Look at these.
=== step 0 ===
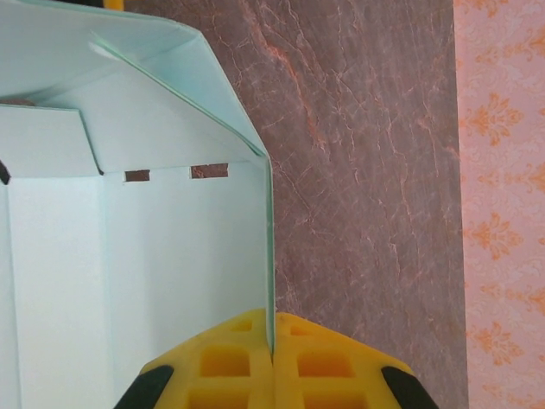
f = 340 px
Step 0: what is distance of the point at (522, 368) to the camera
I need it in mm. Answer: 415 millimeters
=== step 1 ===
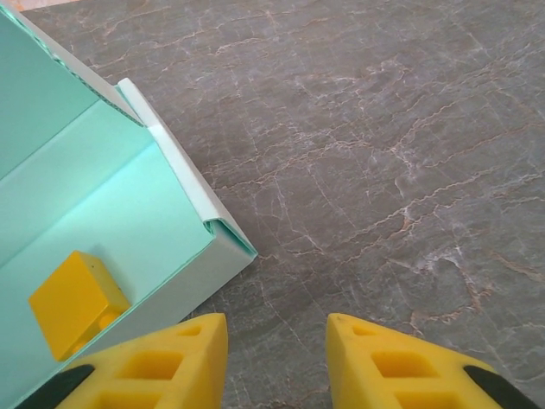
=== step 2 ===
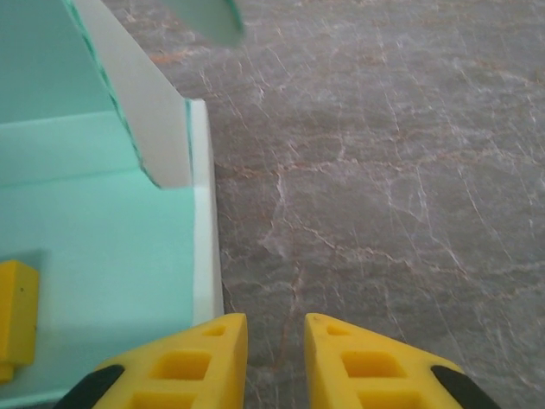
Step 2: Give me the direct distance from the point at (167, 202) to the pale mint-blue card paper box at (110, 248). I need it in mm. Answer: 33 millimeters
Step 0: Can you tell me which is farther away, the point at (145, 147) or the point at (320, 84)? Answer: the point at (320, 84)
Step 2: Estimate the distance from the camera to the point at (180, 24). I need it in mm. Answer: 239 millimeters
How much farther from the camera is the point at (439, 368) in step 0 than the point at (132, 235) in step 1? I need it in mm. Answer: 233 millimeters
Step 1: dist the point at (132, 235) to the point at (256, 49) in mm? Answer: 193 millimeters
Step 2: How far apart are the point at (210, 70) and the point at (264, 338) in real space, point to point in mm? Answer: 164 millimeters
